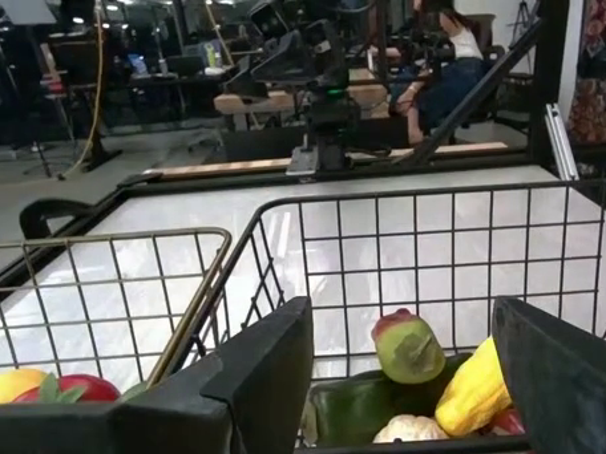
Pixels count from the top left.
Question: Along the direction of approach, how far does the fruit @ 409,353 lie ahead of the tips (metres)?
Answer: Roughly 0.108 metres

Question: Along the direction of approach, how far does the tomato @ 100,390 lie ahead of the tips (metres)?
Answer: Roughly 0.099 metres

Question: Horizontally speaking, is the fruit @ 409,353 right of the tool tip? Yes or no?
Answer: Yes

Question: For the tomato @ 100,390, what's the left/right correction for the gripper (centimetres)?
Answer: 15.8 centimetres left

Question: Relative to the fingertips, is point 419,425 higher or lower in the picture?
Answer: Lower

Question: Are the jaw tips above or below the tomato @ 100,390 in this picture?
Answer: Above

